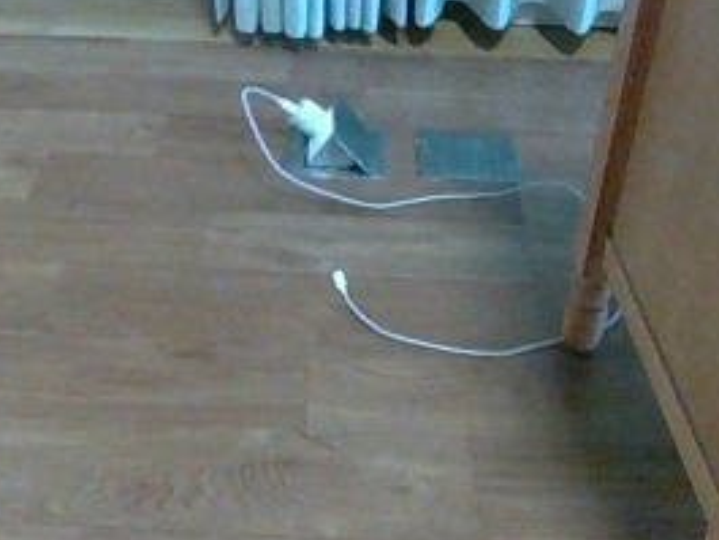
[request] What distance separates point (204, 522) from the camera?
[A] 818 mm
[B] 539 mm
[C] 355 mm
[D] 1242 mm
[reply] [A] 818 mm
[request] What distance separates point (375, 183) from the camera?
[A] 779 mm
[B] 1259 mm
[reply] [B] 1259 mm
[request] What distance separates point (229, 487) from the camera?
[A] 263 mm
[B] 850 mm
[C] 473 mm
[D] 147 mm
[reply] [B] 850 mm
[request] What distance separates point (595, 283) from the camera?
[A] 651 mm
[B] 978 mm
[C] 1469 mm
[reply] [B] 978 mm
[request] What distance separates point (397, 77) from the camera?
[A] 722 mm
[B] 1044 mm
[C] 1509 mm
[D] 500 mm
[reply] [C] 1509 mm
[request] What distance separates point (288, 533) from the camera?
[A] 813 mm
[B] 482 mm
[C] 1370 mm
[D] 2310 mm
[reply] [A] 813 mm
